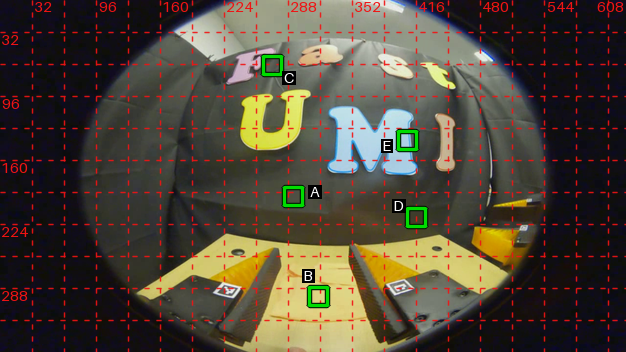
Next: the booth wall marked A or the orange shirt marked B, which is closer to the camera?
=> the orange shirt
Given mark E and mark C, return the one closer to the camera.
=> mark E
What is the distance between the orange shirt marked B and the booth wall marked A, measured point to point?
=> 45 cm
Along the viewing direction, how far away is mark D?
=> 61 cm
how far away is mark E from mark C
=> 92 cm
